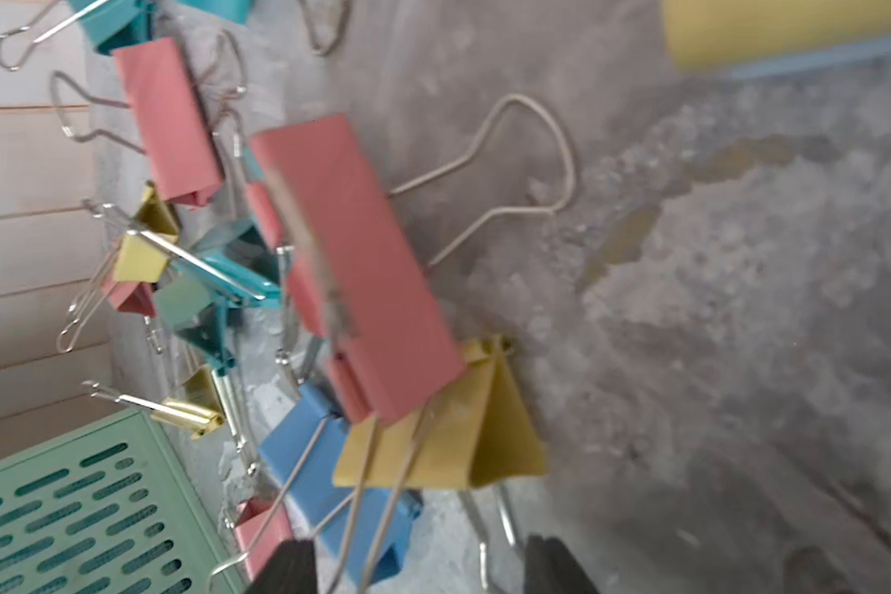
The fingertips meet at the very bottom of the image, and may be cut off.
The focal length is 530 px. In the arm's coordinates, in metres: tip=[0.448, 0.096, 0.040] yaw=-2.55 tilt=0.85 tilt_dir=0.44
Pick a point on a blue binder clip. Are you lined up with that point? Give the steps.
Blue binder clip: pixel (315, 495)
Going straight down, the gripper lands at: (524, 490)
Gap right in the picture ≈ -0.056 m
Gap up in the picture ≈ -0.028 m
Picture right, in the arm's axes = (cos(yaw), sin(yaw)) = (cos(-2.55), sin(-2.55)) = (-0.830, -0.558)
Picture up, in the arm's axes = (-sin(yaw), cos(yaw)) = (0.558, -0.830)
Move = gap right × picture right + gap up × picture up = -0.056 × (-0.830, -0.558) + (-0.028) × (0.558, -0.830) = (0.031, 0.054) m
Goal = tip + move = (0.448, 0.096) + (0.031, 0.054) = (0.479, 0.150) m
Distance to move = √(0.031² + 0.054²) = 0.062 m
Lined up (within 0.02 m)? 0.062 ≥ 0.02, so no
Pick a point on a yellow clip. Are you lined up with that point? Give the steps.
Yellow clip: pixel (483, 446)
Going straight down, the gripper lands at: (524, 490)
Gap right in the picture ≈ 0.000 m
Gap up in the picture ≈ 0.017 m
Picture right, in the arm's axes = (cos(yaw), sin(yaw)) = (cos(-2.55), sin(-2.55)) = (-0.830, -0.558)
Picture up, in the arm's axes = (-sin(yaw), cos(yaw)) = (0.558, -0.830)
Move = gap right × picture right + gap up × picture up = 0.000 × (-0.830, -0.558) + 0.017 × (0.558, -0.830) = (0.009, -0.014) m
Goal = tip + move = (0.448, 0.096) + (0.009, -0.014) = (0.457, 0.082) m
Distance to move = √(0.009² + (-0.014)²) = 0.017 m
Lined up (within 0.02 m)? 0.017 < 0.02, so yes
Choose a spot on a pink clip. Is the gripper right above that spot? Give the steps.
Pink clip: pixel (152, 68)
Going straight down, the gripper lands at: (524, 490)
Gap right in the picture ≈ -0.151 m
Gap up in the picture ≈ 0.076 m
Picture right, in the arm's axes = (cos(yaw), sin(yaw)) = (cos(-2.55), sin(-2.55)) = (-0.830, -0.558)
Picture up, in the arm's axes = (-sin(yaw), cos(yaw)) = (0.558, -0.830)
Move = gap right × picture right + gap up × picture up = -0.151 × (-0.830, -0.558) + 0.076 × (0.558, -0.830) = (0.168, 0.021) m
Goal = tip + move = (0.448, 0.096) + (0.168, 0.021) = (0.616, 0.117) m
Distance to move = √(0.168² + 0.021²) = 0.169 m
Lined up (within 0.02 m)? 0.169 ≥ 0.02, so no
